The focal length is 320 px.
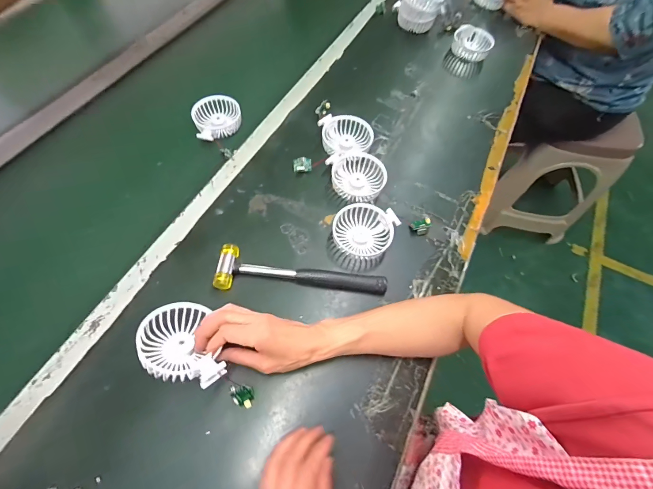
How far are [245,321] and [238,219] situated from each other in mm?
195

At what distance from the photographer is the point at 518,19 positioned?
82.3 cm

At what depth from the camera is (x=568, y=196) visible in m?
1.402

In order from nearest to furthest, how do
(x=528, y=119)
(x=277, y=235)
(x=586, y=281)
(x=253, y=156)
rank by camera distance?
(x=277, y=235), (x=253, y=156), (x=528, y=119), (x=586, y=281)

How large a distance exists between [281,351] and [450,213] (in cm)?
35.9

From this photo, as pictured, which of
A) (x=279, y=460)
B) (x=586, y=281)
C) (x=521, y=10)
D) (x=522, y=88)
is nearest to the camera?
(x=279, y=460)

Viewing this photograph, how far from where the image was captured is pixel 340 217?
508mm

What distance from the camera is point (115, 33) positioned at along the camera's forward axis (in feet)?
3.430

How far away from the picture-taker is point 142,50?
72.0 cm

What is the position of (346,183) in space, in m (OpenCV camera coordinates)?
(0.033, -0.103, 0.549)

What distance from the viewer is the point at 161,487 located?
13.70 inches

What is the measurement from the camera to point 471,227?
0.537 meters

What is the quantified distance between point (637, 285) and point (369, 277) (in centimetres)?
141.6

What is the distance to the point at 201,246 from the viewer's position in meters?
0.480

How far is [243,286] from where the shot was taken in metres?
0.457

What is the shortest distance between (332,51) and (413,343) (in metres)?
0.661

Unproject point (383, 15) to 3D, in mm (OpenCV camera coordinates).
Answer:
(141, -567, 799)

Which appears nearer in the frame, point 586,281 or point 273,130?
point 273,130

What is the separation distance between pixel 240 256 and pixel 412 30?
690 millimetres

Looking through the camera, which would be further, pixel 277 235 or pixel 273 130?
pixel 273 130

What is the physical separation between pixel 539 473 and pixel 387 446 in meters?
0.207

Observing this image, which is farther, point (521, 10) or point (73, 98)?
point (521, 10)

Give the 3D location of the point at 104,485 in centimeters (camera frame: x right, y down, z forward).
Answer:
(-23.5, 25.5, 34.3)
